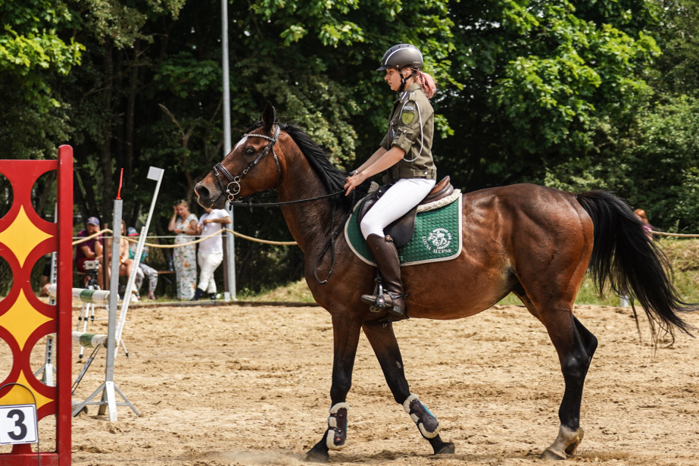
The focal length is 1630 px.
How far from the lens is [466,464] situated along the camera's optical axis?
10558 mm

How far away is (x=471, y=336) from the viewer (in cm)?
2255

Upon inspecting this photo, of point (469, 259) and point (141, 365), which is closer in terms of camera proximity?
point (469, 259)

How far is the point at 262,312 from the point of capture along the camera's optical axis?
1134 inches

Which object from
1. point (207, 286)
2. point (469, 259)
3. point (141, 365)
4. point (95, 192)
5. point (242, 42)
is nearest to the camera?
point (469, 259)

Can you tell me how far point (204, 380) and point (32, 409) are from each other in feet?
28.2

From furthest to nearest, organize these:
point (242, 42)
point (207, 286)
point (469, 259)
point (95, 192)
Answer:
1. point (95, 192)
2. point (242, 42)
3. point (207, 286)
4. point (469, 259)

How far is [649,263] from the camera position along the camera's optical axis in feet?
38.5

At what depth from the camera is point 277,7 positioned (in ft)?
114

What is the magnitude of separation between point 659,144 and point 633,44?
276cm

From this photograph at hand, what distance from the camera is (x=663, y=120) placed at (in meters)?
41.5

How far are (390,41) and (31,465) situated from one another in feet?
99.0

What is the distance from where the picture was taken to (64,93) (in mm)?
39236

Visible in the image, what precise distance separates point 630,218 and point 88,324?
15487mm

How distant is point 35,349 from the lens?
21.5 m

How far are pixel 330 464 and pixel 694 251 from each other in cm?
2264

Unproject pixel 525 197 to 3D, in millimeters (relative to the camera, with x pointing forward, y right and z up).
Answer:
(11606, 1248, 253)

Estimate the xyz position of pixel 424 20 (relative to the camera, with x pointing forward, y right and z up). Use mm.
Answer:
(38578, 1771, 5027)

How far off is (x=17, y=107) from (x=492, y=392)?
20447 mm

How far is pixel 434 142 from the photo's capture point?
4678 cm

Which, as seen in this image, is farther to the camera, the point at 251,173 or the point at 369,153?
the point at 369,153

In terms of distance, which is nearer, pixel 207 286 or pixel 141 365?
pixel 141 365

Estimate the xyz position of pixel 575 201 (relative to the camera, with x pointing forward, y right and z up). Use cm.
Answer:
(1178, 163, 23)
